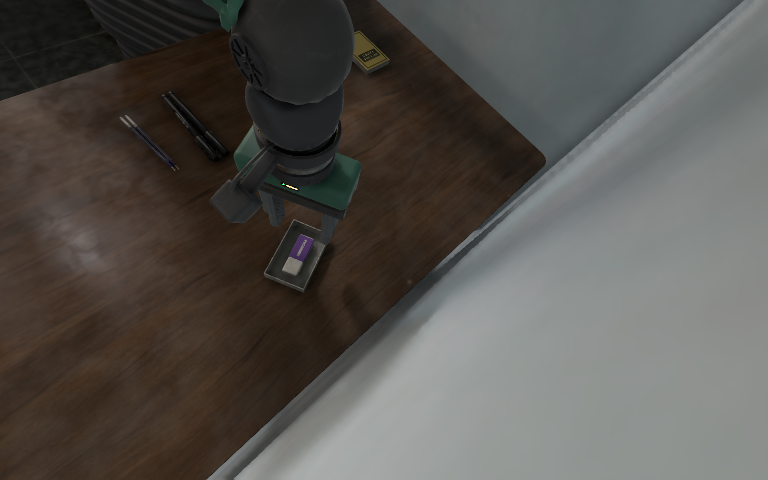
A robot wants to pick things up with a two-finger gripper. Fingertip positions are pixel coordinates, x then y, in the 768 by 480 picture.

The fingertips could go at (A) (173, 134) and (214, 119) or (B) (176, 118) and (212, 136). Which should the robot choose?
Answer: A

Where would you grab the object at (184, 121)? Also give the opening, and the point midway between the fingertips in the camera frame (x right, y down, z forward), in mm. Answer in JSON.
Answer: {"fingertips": [[180, 134], [207, 121]], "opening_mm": 47, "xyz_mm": [-306, -181, 526]}

